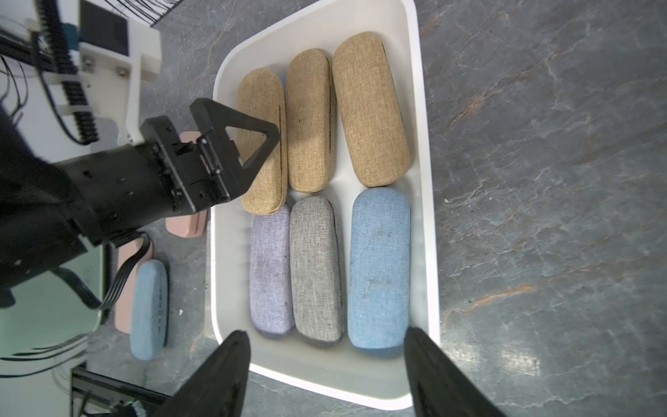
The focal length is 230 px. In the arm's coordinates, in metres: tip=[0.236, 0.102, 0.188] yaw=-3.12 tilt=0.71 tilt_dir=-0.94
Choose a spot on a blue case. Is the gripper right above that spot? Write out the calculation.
Blue case: at (378, 291)
Going straight down, the gripper lands at: (395, 280)
Gap right in the picture ≈ -0.015 m
Gap up in the picture ≈ -0.012 m
Picture right, in the arm's axes = (cos(yaw), sin(yaw)) = (cos(-3.12), sin(-3.12)) = (-1.000, -0.022)
Picture up, in the arm's axes = (-sin(yaw), cos(yaw)) = (0.022, -1.000)
Move = gap right · picture right + gap up · picture up = -0.015 · (-1.000, -0.022) + (-0.012) · (0.022, -1.000) = (0.015, 0.012) m
New position = tip + move = (0.236, 0.102) + (0.015, 0.012) = (0.251, 0.114) m
Distance to move = √(0.015² + 0.012²) = 0.019 m
Lined up (within 0.02 m)? 0.019 < 0.02, so yes
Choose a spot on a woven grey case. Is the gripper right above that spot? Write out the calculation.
Woven grey case: at (313, 236)
Going straight down, the gripper lands at: (395, 280)
Gap right in the picture ≈ -0.085 m
Gap up in the picture ≈ 0.038 m
Picture right, in the arm's axes = (cos(yaw), sin(yaw)) = (cos(-3.12), sin(-3.12)) = (-1.000, -0.022)
Picture up, in the arm's axes = (-sin(yaw), cos(yaw)) = (0.022, -1.000)
Move = gap right · picture right + gap up · picture up = -0.085 · (-1.000, -0.022) + 0.038 · (0.022, -1.000) = (0.086, -0.036) m
New position = tip + move = (0.236, 0.102) + (0.086, -0.036) = (0.322, 0.066) m
Distance to move = √(0.086² + (-0.036)²) = 0.093 m
Lined up (within 0.02 m)? 0.093 ≥ 0.02, so no
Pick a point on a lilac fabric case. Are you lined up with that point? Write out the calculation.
Lilac fabric case: at (272, 316)
Going straight down, the gripper lands at: (395, 280)
Gap right in the picture ≈ -0.142 m
Gap up in the picture ≈ -0.051 m
Picture right, in the arm's axes = (cos(yaw), sin(yaw)) = (cos(-3.12), sin(-3.12)) = (-1.000, -0.022)
Picture up, in the arm's axes = (-sin(yaw), cos(yaw)) = (0.022, -1.000)
Move = gap right · picture right + gap up · picture up = -0.142 · (-1.000, -0.022) + (-0.051) · (0.022, -1.000) = (0.141, 0.054) m
New position = tip + move = (0.236, 0.102) + (0.141, 0.054) = (0.377, 0.156) m
Distance to move = √(0.141² + 0.054²) = 0.151 m
Lined up (within 0.02 m)? 0.151 ≥ 0.02, so no
